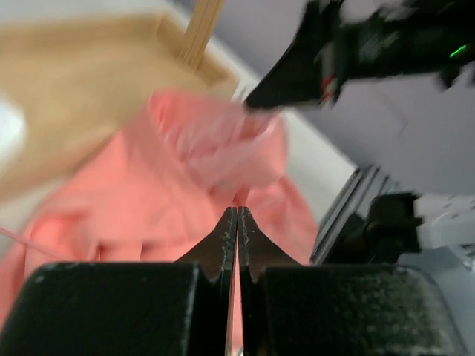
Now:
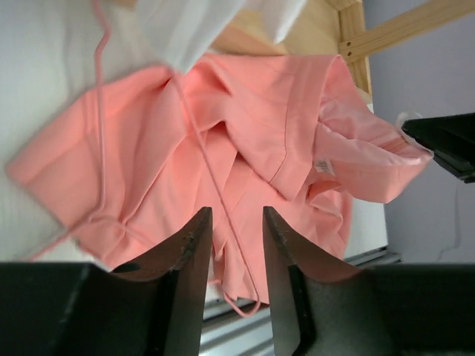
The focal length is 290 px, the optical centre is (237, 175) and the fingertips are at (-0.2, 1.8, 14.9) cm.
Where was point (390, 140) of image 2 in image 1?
[242, 126]
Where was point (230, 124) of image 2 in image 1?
[107, 237]
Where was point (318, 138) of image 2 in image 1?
[196, 171]
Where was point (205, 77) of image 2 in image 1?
[60, 218]
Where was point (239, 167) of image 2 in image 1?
[151, 256]
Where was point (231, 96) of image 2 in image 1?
[90, 215]
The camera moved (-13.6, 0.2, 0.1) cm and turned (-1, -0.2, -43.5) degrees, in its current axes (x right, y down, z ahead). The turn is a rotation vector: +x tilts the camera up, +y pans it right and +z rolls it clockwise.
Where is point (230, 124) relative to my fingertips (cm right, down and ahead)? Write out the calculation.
In image 1: (107, 237)
Lens distortion: small
Corrected for the turn = (107, 237) rotated by (1, 0.2, 43.5) degrees = (103, 126)
Disparity in x = 103 - 230 = -127 px
Pixels from centre = 103 - 237 = -134 px
Depth = (focal length × move right - pixels from centre × move ahead) / disparity = (290 × (-13.6) - (-134) × 0.1) / (-127) = (-3944 - (-13.4)) / (-127) = -3930.6 / (-127) = 30.9 cm
Right of the camera = (x - centre x) × depth / focal length = (230 - 237) × 30.9 / 290 = -0.7 cm
Down from the camera = (y - centre y) × depth / focal length = (124 - 175) × 30.9 / 290 = -5.4 cm
From the fingertips = (right, down, depth) - fingertips = (-0.7, -5.4, 30.9) - (-0.2, 1.8, 14.9) = (-0.5, -7.2, 16.0) cm
Is that point where the fingertips would close? no
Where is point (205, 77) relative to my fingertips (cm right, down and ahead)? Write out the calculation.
In image 1: (60, 218)
Lens distortion: small
Corrected for the turn = (60, 218) rotated by (1, 0.2, 43.5) degrees = (82, 80)
Disparity in x = 82 - 205 = -123 px
Pixels from centre = 82 - 237 = -155 px
Depth = (focal length × move right - pixels from centre × move ahead) / disparity = (290 × (-13.6) - (-155) × 0.1) / (-123) = (-3944 - (-15.5)) / (-123) = -3928.5 / (-123) = 31.9 cm
Right of the camera = (x - centre x) × depth / focal length = (205 - 237) × 31.9 / 290 = -3.5 cm
Down from the camera = (y - centre y) × depth / focal length = (77 - 175) × 31.9 / 290 = -10.8 cm
From the fingertips = (right, down, depth) - fingertips = (-3.5, -10.8, 31.9) - (-0.2, 1.8, 14.9) = (-3.3, -12.6, 17.0) cm
Is that point where the fingertips would close? no
